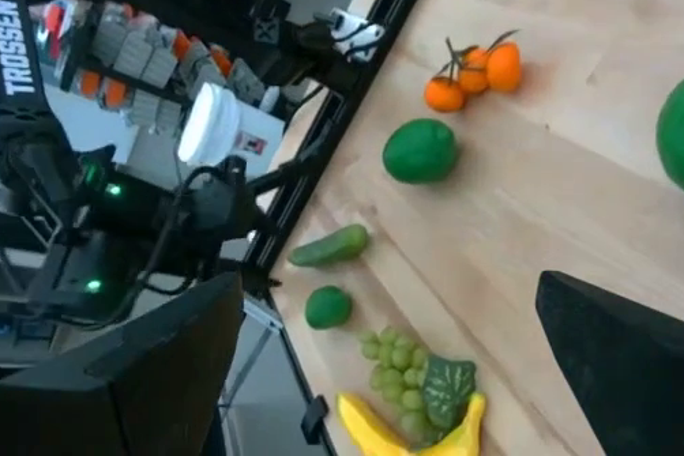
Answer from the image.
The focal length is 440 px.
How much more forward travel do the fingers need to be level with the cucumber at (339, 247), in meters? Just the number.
0.403
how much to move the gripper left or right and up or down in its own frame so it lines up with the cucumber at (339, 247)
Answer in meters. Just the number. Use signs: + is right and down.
-0.020, 0.175
